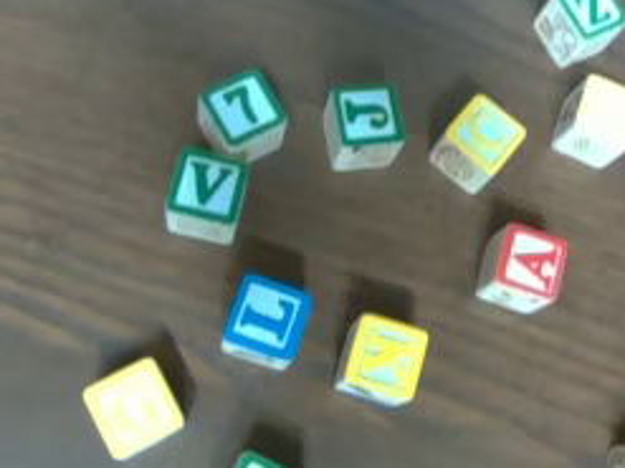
What width must the gripper clear to close on the yellow-faced cube at (132, 408), in m? Answer in JSON.
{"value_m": 0.031}

Confirm or deny: the blue-edged block at (269, 320) is wider than 0.07 m. Answer in JSON.
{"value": false}

